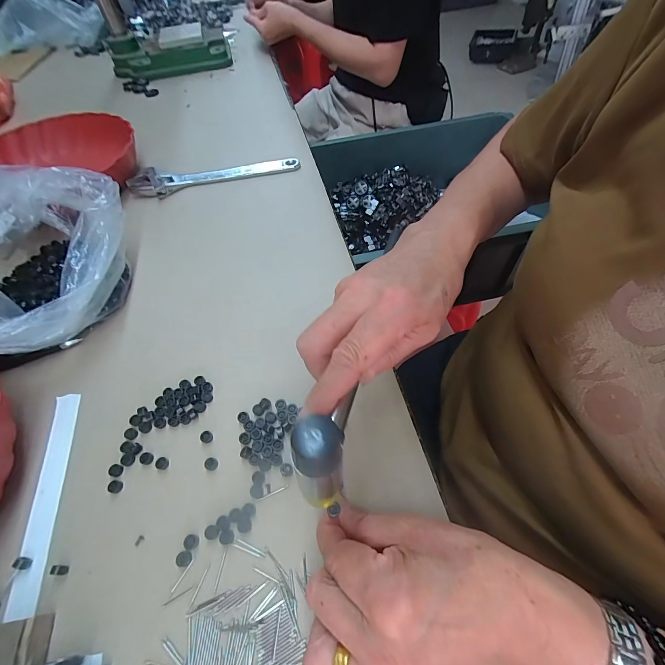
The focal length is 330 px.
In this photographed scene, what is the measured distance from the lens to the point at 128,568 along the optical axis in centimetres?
22.4

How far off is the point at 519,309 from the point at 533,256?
39 millimetres

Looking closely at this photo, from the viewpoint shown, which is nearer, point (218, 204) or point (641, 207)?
point (641, 207)

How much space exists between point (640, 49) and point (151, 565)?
1.428 feet

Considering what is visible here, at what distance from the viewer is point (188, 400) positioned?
0.29 m

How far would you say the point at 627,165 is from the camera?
0.591 ft

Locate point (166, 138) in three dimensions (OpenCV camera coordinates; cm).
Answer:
(-33.1, -38.6, 65.9)

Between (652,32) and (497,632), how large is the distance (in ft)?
1.06

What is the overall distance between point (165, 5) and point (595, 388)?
1.37m

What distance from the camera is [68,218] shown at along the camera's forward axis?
378 mm

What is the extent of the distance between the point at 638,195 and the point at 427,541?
8.42 inches

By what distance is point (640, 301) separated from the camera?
0.17 m

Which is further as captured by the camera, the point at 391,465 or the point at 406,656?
the point at 391,465

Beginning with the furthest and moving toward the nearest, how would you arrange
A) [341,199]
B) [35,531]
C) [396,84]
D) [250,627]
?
[396,84], [341,199], [35,531], [250,627]

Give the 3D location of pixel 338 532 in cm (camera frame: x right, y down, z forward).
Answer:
(0.4, 11.9, 19.8)

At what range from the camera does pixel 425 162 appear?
73.0cm

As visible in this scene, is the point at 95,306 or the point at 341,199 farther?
the point at 341,199

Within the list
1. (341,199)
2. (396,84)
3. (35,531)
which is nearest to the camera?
(35,531)

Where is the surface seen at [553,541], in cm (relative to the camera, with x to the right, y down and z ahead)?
(14.9, 14.1, 22.4)

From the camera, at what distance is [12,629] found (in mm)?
188

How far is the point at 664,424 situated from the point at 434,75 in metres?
0.94

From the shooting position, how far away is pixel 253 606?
20.7cm

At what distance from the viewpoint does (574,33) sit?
1893 mm
